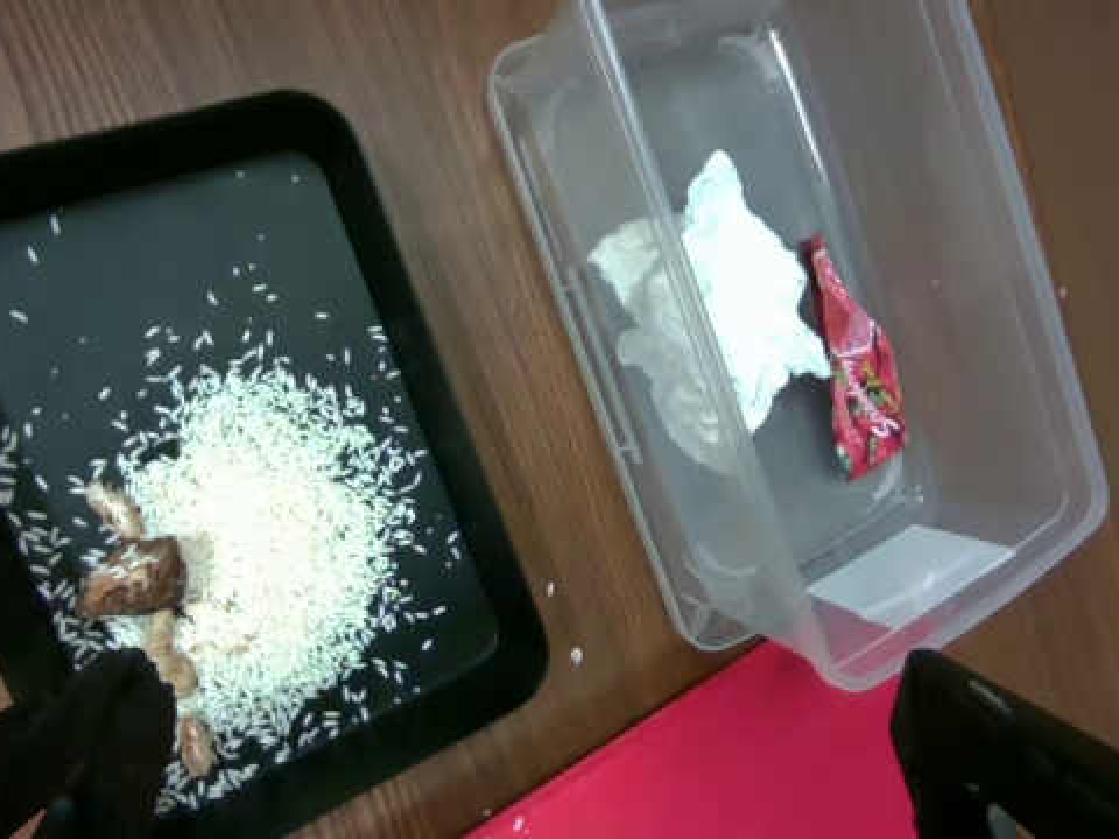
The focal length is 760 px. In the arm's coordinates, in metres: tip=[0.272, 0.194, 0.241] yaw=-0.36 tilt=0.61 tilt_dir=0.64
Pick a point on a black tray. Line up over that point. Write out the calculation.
Black tray: at (213, 189)
Where the gripper would land: (327, 520)
Offset right in the image ≈ -0.051 m
Offset up in the image ≈ 0.140 m
Image right, in the arm's axes = (cos(yaw), sin(yaw)) = (cos(-0.36), sin(-0.36)) = (0.936, -0.352)
Image up, in the arm's axes = (-sin(yaw), cos(yaw)) = (0.352, 0.936)
Move = offset right × image right + offset up × image up = -0.051 × (0.936, -0.352) + 0.140 × (0.352, 0.936) = (0.002, 0.149) m
New position = tip + move = (0.272, 0.194) + (0.002, 0.149) = (0.274, 0.343) m
Length of the move = √(0.002² + 0.149²) = 0.149 m
Lined up before moving (within 0.02 m)? 0.149 ≥ 0.02, so no
